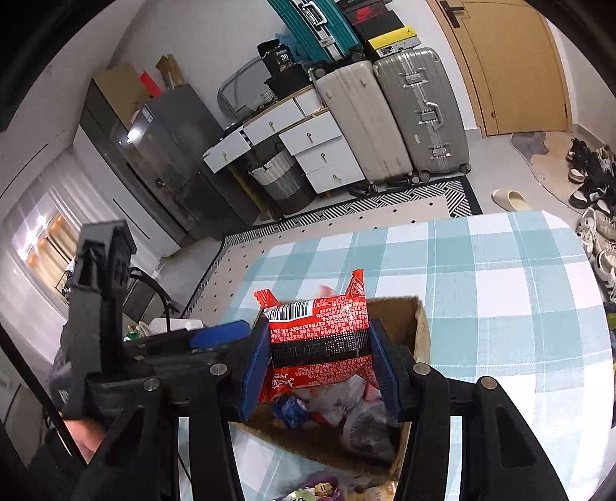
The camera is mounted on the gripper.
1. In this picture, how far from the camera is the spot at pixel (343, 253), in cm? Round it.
48 cm
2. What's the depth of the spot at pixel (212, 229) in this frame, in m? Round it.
2.27 m
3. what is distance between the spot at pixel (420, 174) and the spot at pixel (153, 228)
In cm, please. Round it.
318 cm
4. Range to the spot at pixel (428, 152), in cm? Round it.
117 cm
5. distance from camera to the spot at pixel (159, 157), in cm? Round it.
161 cm
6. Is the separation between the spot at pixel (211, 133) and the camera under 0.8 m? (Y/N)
N
